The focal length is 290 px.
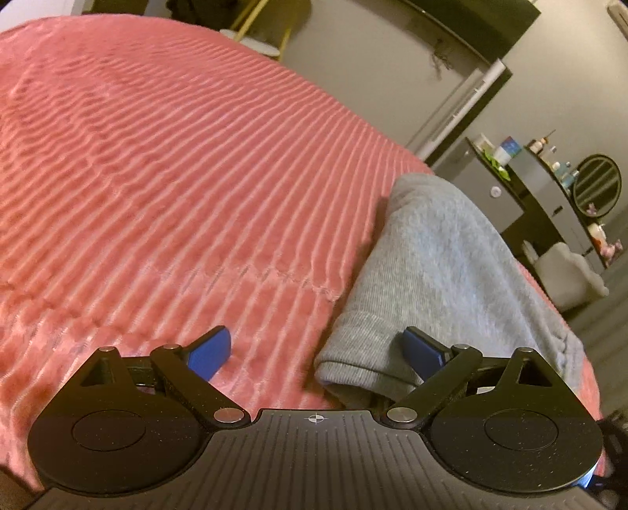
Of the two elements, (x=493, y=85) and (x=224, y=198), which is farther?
(x=493, y=85)

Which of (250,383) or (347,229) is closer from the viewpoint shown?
(250,383)

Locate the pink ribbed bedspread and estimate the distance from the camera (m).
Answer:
(177, 177), 0.186 m

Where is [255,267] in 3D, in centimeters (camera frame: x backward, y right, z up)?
(-18.1, -3.7, -0.6)

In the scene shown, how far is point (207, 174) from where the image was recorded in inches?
7.96

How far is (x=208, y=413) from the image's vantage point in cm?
6.1

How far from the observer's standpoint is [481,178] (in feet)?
3.863

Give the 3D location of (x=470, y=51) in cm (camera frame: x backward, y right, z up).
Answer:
(-116.9, 85.6, 113.7)

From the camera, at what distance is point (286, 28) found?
4.343 ft

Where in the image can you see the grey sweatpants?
[451,275]

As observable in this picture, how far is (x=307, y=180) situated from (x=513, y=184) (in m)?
1.482

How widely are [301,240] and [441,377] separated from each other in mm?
153

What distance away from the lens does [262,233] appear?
199 millimetres

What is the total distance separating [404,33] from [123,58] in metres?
1.600

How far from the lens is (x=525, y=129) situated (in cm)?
122.8

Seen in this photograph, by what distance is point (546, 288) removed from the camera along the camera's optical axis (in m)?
1.148

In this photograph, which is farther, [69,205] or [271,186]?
[271,186]

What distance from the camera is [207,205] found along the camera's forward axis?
0.614 feet

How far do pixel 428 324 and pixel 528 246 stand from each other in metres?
1.549
